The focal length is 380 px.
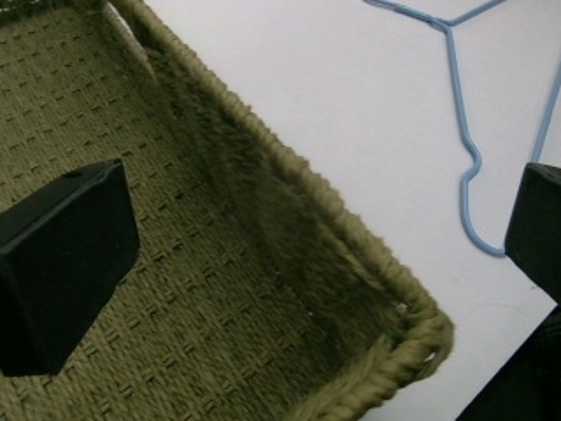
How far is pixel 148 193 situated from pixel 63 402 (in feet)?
0.378

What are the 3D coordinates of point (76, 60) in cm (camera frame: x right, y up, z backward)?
(-15.3, 11.3, -29.3)

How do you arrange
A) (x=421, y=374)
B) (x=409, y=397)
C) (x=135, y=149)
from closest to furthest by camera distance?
(x=421, y=374) < (x=409, y=397) < (x=135, y=149)

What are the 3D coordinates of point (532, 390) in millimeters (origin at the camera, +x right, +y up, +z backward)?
(161, -115, -233)

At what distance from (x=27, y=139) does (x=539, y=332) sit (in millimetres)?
367

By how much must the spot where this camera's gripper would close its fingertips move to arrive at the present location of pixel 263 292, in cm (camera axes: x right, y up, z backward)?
(-1.9, -4.8, -9.9)

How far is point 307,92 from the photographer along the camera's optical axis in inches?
11.29

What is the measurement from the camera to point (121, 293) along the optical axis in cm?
20.4

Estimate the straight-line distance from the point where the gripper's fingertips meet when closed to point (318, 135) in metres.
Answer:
0.165

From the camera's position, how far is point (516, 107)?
0.937 feet

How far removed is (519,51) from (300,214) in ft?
1.059

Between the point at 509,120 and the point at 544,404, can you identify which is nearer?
the point at 544,404

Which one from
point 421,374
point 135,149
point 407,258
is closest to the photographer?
point 421,374

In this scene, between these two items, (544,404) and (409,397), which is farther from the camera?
(544,404)

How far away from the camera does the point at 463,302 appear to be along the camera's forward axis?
0.678 ft

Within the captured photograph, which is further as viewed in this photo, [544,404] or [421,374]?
[544,404]

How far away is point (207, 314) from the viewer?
19.9 centimetres

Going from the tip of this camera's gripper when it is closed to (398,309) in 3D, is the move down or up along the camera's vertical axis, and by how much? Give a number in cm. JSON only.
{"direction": "down", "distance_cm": 2.8}

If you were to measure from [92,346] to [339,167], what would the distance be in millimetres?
173

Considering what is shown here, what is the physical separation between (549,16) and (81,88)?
0.416 metres

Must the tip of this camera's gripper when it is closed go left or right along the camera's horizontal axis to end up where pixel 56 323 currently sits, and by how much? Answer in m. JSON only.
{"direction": "left", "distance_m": 0.048}

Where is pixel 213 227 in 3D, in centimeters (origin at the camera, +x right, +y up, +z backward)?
(-3.9, -1.0, -22.5)

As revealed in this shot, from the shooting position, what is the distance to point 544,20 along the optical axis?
34.5cm

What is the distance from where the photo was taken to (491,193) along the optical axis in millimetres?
244

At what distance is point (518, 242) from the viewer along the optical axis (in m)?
0.084

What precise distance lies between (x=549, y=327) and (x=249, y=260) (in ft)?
0.689

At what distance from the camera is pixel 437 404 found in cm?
18.0
